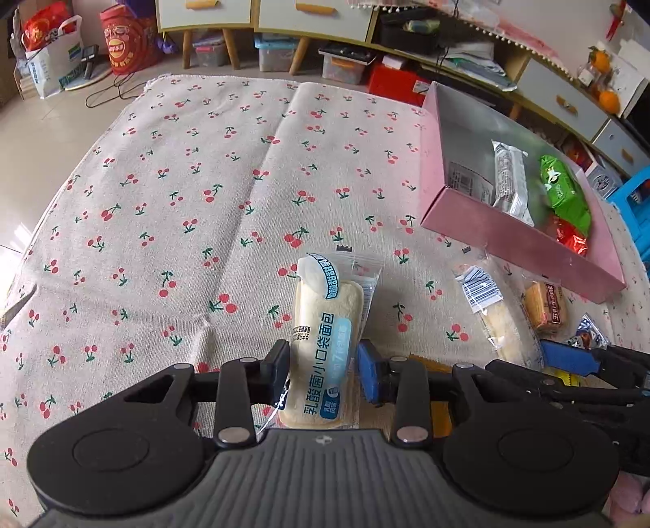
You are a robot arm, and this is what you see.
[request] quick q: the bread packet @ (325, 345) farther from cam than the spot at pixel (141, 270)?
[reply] no
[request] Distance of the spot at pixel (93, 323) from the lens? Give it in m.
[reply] The distance from the camera to the spot at pixel (93, 323) is 0.154 metres.
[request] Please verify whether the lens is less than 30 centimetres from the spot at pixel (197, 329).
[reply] yes
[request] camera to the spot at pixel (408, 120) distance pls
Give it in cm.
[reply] Looking through the camera, the spot at pixel (408, 120) is about 30.1 centimetres away.
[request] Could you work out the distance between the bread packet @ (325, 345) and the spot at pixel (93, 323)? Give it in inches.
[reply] As the crow flies, the bread packet @ (325, 345) to the spot at pixel (93, 323) is 5.9 inches.
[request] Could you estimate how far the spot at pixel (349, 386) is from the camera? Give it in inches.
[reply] The camera sees the spot at pixel (349, 386) at a depth of 5.4 inches.
